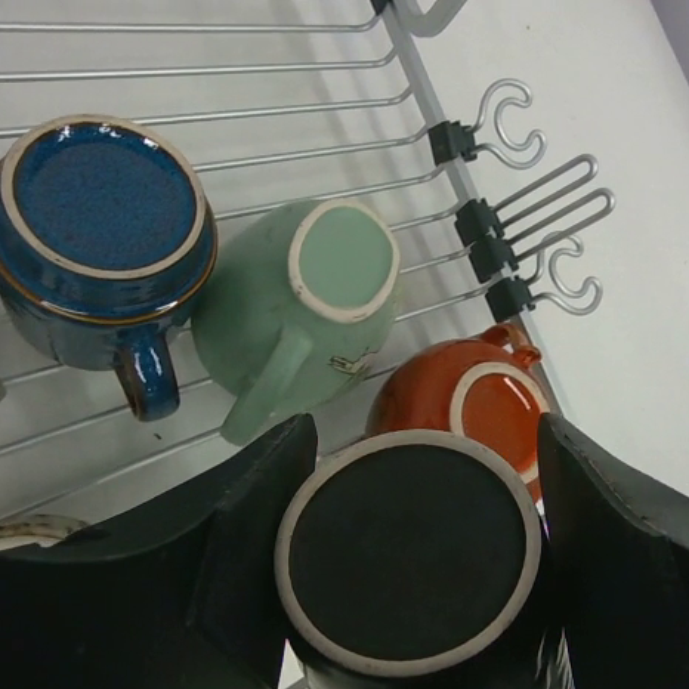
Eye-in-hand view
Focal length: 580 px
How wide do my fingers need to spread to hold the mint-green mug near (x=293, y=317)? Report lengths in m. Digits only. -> 0.09
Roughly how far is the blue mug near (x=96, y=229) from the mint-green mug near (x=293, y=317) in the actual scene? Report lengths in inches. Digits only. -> 3
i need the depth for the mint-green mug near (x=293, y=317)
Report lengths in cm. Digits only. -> 20
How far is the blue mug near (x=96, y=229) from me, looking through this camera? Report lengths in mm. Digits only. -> 155
